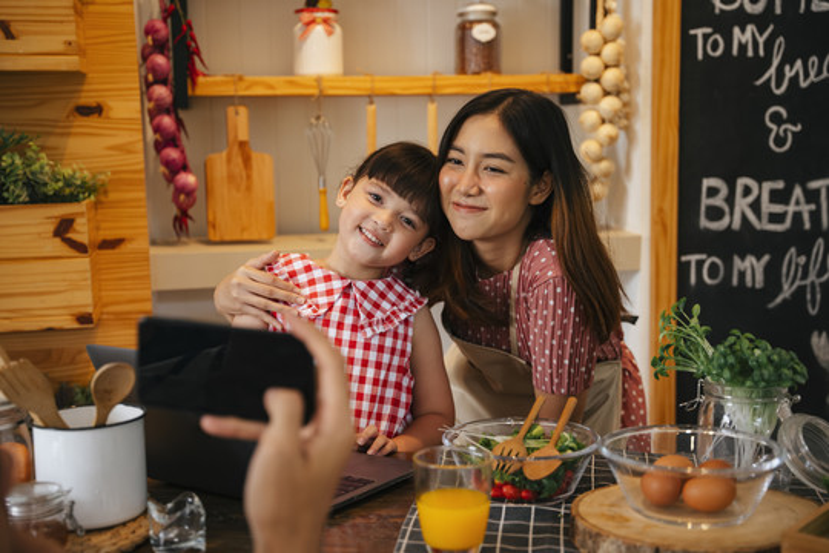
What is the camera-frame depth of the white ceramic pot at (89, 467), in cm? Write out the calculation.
Edge pixels: (89, 406), (89, 530)
Real size parallel to the image plane ~ 11.9 cm
Apparent size = 530 - 406 = 124 px
Focal length ~ 880 px
Depth = focal length * real size / apparent size = 880 * 11.9 / 124 = 84.5 cm
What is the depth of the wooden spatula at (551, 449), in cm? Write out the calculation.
Edge pixels: (577, 399), (525, 476)
Real size parallel to the image plane ~ 10.2 cm
Apparent size = sqrt((577 - 525)**2 + (476 - 399)**2) = 93 px
Depth = focal length * real size / apparent size = 880 * 10.2 / 93 = 96.5 cm
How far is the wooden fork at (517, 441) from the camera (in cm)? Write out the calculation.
Edge pixels: (544, 397), (494, 455)
Real size parallel to the image plane ~ 9.0 cm
Apparent size = sqrt((544 - 494)**2 + (455 - 397)**2) = 77 px
Depth = focal length * real size / apparent size = 880 * 9.0 / 77 = 102.9 cm
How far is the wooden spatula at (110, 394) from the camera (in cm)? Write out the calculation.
Edge pixels: (134, 370), (93, 422)
Real size parallel to the image plane ~ 6.6 cm
Apparent size = sqrt((134 - 93)**2 + (422 - 370)**2) = 66 px
Depth = focal length * real size / apparent size = 880 * 6.6 / 66 = 88.0 cm
